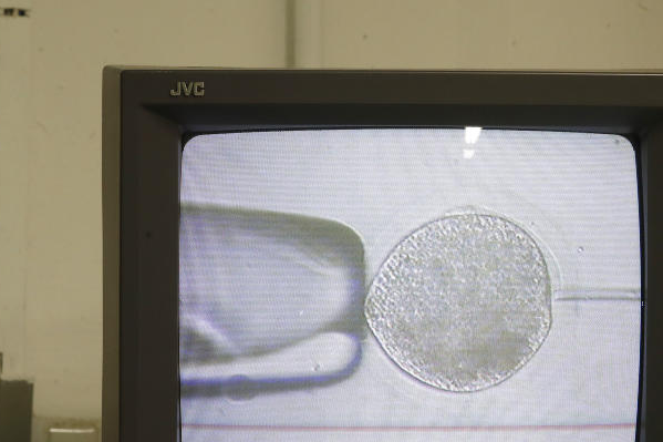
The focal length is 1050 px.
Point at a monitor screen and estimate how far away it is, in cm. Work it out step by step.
Pixel: (407, 302)
Opposite edges: (182, 306), (640, 302)
Apparent span = √((640 − 182)² + (306 − 302)²) = 458 px
Physical span ≈ 19.3 cm
Distance = focal length × physical span / apparent span = 1050 × 19.3 / 458 = 44.2 cm
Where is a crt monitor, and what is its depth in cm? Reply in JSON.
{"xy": [404, 311], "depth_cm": 43.7}
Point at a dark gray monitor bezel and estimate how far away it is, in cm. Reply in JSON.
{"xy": [394, 103], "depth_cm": 42.1}
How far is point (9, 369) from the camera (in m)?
0.604
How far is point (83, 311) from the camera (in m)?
0.613
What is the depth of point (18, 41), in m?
0.607
